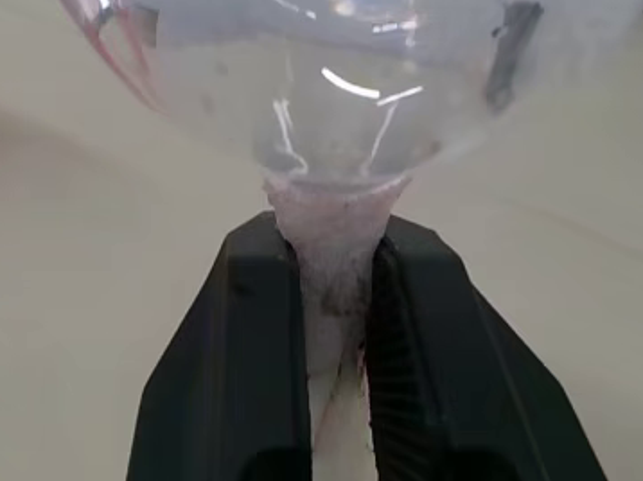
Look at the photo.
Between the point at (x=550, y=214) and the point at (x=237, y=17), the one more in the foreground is the point at (x=237, y=17).
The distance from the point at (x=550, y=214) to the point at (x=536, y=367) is 7.5 inches.
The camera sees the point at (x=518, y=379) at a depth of 2.7 inches.
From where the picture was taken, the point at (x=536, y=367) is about 2.8 inches away.
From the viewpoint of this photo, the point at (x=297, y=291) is 2.9 inches away.
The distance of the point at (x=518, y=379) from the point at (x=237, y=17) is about 1.8 inches.
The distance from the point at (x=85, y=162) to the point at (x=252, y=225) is 7.6 inches.
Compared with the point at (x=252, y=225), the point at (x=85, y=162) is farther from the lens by 6.8 inches.
